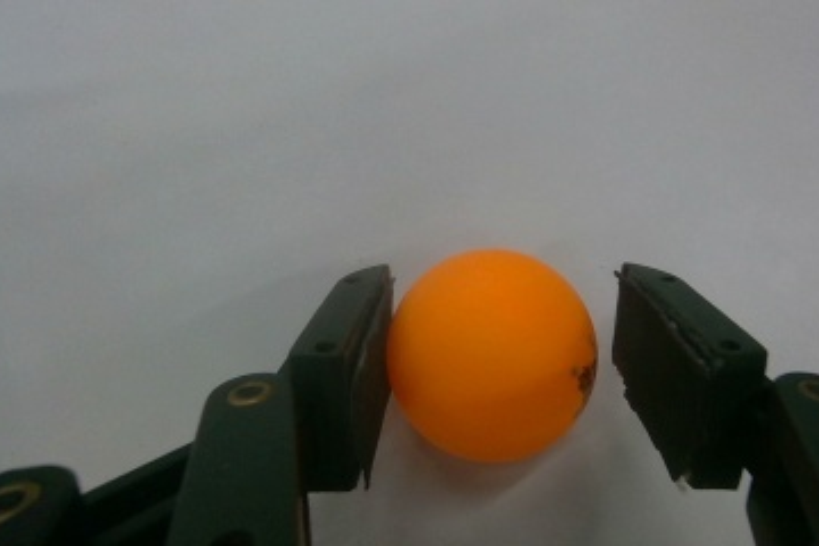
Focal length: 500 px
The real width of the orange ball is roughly 3.2 centimetres.
